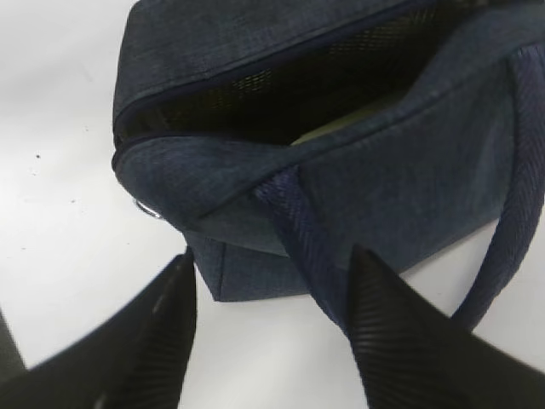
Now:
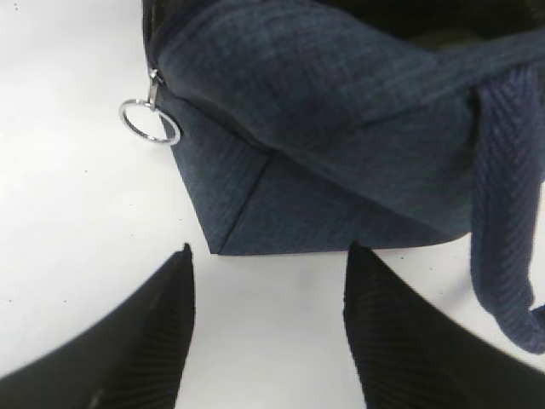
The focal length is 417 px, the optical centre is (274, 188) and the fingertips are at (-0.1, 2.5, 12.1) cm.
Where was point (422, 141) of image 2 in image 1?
[243, 221]
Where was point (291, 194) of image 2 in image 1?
[247, 253]
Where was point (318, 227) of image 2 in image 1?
[279, 275]
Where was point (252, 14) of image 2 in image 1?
[145, 154]
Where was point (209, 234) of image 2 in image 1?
[209, 286]
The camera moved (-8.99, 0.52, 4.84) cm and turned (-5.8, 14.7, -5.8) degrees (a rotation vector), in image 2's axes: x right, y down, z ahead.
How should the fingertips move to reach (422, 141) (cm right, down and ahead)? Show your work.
Match in image 1: (243, 221)
Lens distortion: small
Corrected for the turn = (243, 221) rotated by (5.8, -14.7, 5.8) degrees = (130, 170)
Shift in x = 130 - 422 = -292 px
Pixels from centre = 130 - 274 = -144 px
Depth = (focal length · move right - pixels from centre · move ahead) / shift = (417 · (-8.99) - (-144) · 4.84) / (-292) = (-3748.83 - (-696.96)) / (-292) = -3051.87 / (-292) = 10.5 cm
Right of the camera = (x - centre x) · depth / focal length = (422 - 274) · 10.5 / 417 = 3.7 cm
Down from the camera = (y - centre y) · depth / focal length = (141 - 188) · 10.5 / 417 = -1.2 cm
From the fingertips = (right, down, depth) - fingertips = (3.7, -1.2, 10.5) - (-0.1, 2.5, 12.1) = (3.8, -3.7, -1.6) cm
Between the fingers? no
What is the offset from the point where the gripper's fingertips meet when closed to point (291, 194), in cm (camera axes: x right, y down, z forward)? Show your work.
Match in image 1: (247, 253)
Lens distortion: small
Corrected for the turn = (247, 253) rotated by (5.8, -14.7, 5.8) degrees = (132, 204)
Shift in x = 132 - 291 = -159 px
Pixels from centre = 132 - 274 = -142 px
Depth = (focal length · move right - pixels from centre · move ahead) / shift = (417 · (-8.99) - (-142) · 4.84) / (-159) = (-3748.83 - (-687.28)) / (-159) = -3061.55 / (-159) = 19.3 cm
Right of the camera = (x - centre x) · depth / focal length = (291 - 274) · 19.3 / 417 = 0.8 cm
Down from the camera = (y - centre y) · depth / focal length = (194 - 188) · 19.3 / 417 = 0.3 cm
From the fingertips = (right, down, depth) - fingertips = (0.8, 0.3, 19.3) - (-0.1, 2.5, 12.1) = (0.9, -2.2, 7.2) cm
Between the fingers? no
